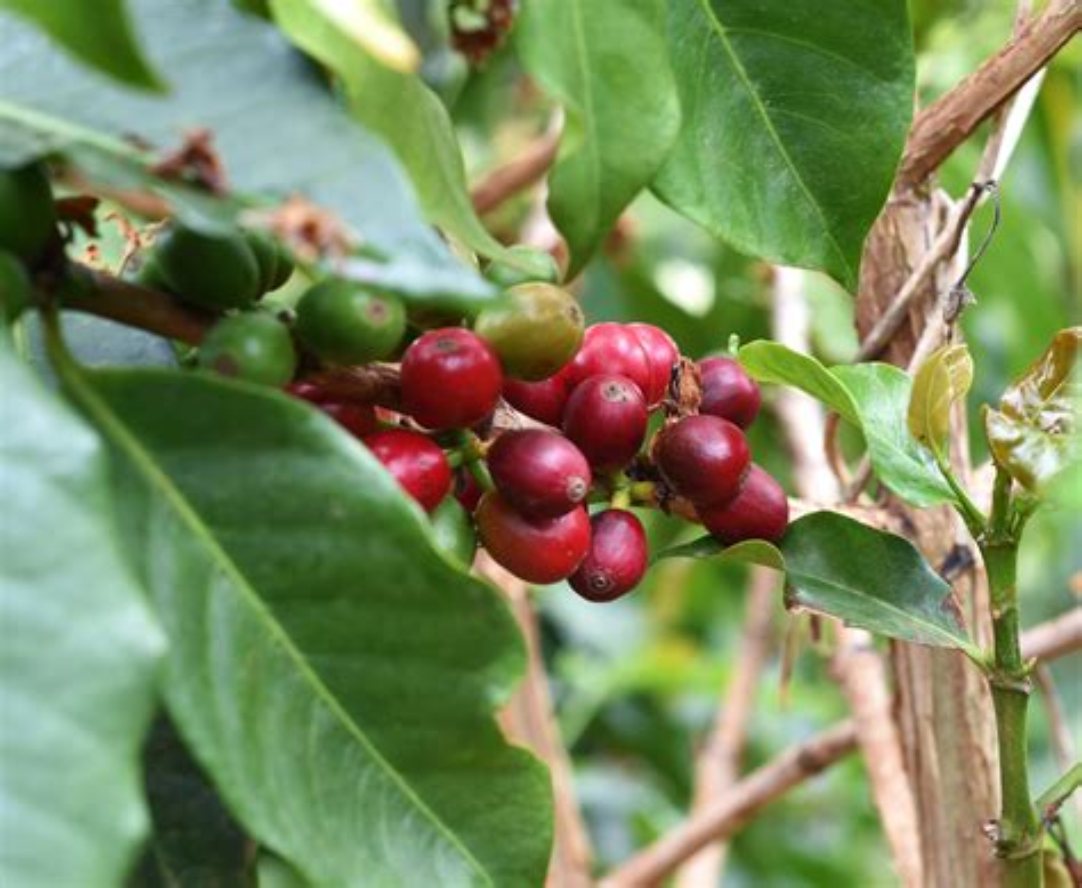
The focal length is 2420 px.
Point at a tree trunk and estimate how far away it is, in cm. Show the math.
Pixel: (932, 672)
Edges: (898, 199), (959, 884)
Span in pixels = √((959 − 898)² + (884 − 199)²) = 688 px
Physical span ≈ 11.7 cm
Distance = focal length × physical span / span in pixels = 2420 × 11.7 / 688 = 41.2 cm
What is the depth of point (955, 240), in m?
0.413
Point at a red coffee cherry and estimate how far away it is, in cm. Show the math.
Pixel: (533, 539)
Edges: (478, 523), (583, 555)
Span in pixels = √((583 − 478)² + (555 − 523)²) = 110 px
Physical span ≈ 1.5 cm
Distance = focal length × physical span / span in pixels = 2420 × 1.5 / 110 = 33.0 cm
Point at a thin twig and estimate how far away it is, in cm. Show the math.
Pixel: (854, 642)
Edges: (777, 272), (909, 884)
Span in pixels = √((909 − 777)² + (884 − 272)²) = 626 px
Physical span ≈ 13.8 cm
Distance = focal length × physical span / span in pixels = 2420 × 13.8 / 626 = 53.3 cm
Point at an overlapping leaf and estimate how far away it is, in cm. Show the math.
Pixel: (320, 640)
Edges: (133, 370), (480, 882)
Span in pixels = √((480 − 133)² + (882 − 370)²) = 619 px
Physical span ≈ 7.7 cm
Distance = focal length × physical span / span in pixels = 2420 × 7.7 / 619 = 30.1 cm
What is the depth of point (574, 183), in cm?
34.0
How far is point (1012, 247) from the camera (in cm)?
68.1
